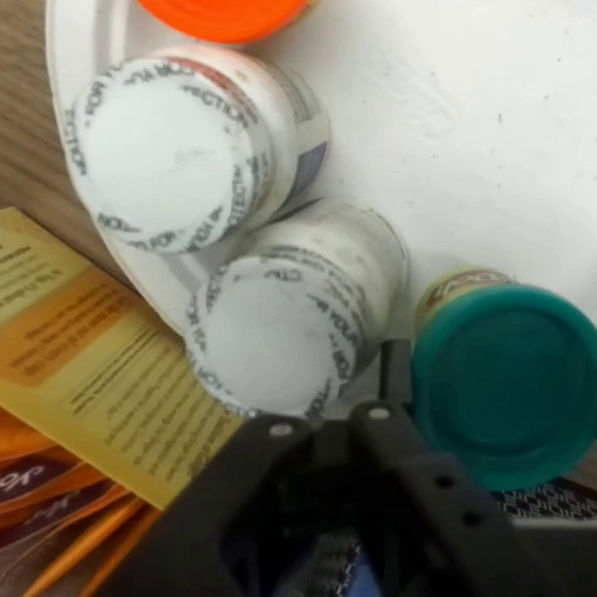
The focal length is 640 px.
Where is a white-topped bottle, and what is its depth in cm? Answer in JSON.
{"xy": [289, 313], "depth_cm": 13.3}
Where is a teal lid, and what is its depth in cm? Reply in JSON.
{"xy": [509, 360], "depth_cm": 15.6}
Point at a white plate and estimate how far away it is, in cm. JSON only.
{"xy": [570, 109], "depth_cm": 19.9}
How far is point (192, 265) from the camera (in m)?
0.209
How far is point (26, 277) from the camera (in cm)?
19.5
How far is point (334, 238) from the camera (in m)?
0.152
